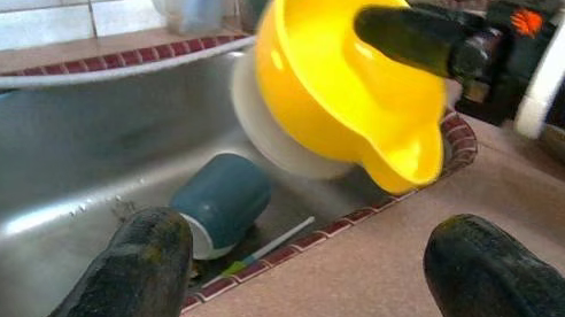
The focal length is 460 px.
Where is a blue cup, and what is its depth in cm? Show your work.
Pixel: (226, 195)
Edges: (191, 178), (245, 231)
Size in pixels = sqrt((245 - 191)^2 + (231 - 178)^2) = 76 px
True size: about 7.3 cm
Depth = focal length * true size / size in pixels = 460 * 7.3 / 76 = 44.2 cm
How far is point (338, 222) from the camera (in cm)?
25.9
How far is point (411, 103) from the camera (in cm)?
25.7
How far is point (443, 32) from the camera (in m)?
0.22
